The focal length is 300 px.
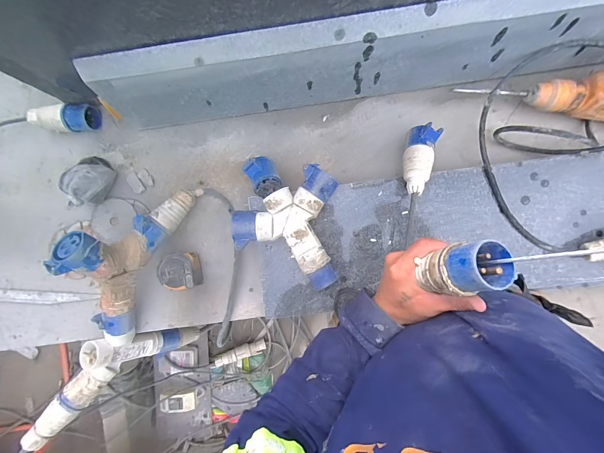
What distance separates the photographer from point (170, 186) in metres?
0.56

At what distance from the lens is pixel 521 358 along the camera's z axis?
0.789ft

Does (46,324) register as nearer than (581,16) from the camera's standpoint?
No

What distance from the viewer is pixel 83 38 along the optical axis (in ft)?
1.25

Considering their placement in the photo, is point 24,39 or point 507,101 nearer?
point 24,39

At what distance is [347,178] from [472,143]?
0.24m

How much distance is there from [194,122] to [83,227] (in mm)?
280

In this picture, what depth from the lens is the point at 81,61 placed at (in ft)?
1.31

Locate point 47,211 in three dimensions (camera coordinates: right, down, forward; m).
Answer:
(-0.472, -0.027, 0.558)

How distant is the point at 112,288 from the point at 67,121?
0.29 m

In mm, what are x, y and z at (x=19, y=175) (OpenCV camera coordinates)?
(-518, -93, 552)

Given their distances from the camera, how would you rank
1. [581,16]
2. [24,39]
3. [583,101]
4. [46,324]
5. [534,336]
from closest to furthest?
[534,336] → [24,39] → [581,16] → [583,101] → [46,324]

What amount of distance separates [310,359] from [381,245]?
23.1cm

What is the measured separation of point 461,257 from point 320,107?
38.6 cm

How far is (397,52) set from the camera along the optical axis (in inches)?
17.58

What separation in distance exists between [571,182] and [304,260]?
465 mm

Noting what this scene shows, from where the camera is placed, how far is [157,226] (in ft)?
1.65

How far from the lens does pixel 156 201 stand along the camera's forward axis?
0.56 m

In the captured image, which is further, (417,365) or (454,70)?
(454,70)

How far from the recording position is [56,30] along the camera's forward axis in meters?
0.36

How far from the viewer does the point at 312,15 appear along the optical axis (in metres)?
0.39

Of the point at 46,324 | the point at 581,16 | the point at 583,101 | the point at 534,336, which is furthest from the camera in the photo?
the point at 46,324

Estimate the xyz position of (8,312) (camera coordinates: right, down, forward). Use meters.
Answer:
(-0.554, 0.162, 0.567)
